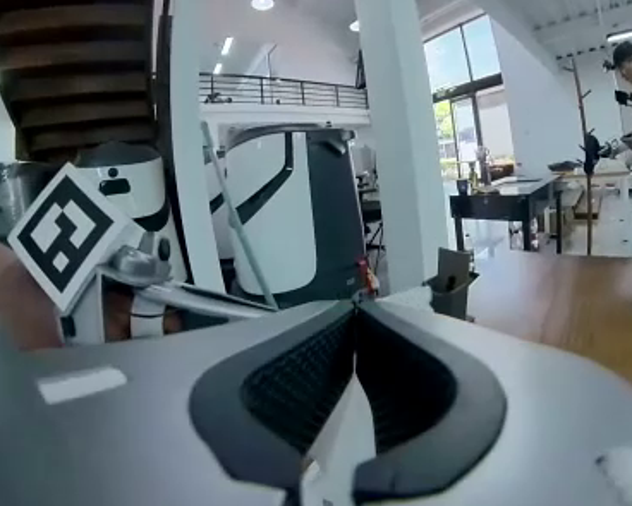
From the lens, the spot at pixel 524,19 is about 1.65 m away.
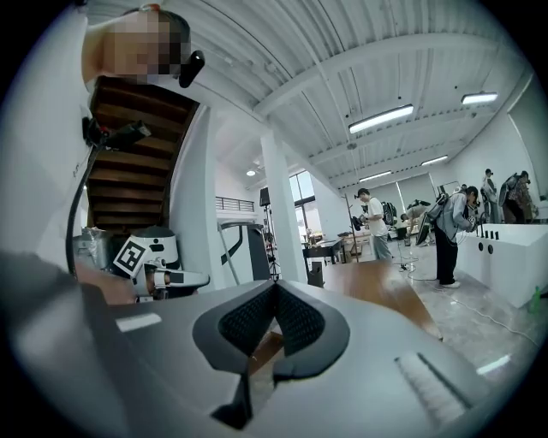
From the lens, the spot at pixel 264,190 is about 2.41 m away.
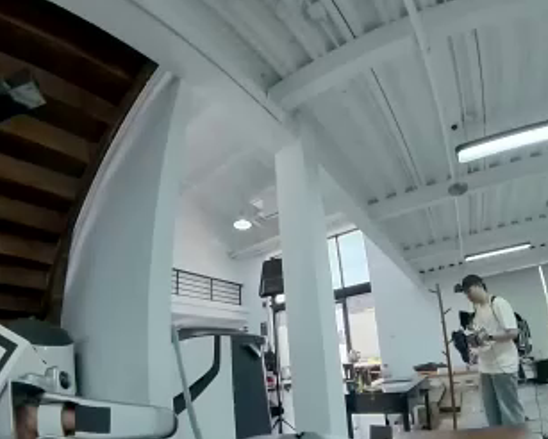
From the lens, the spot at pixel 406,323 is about 4.63 m away.
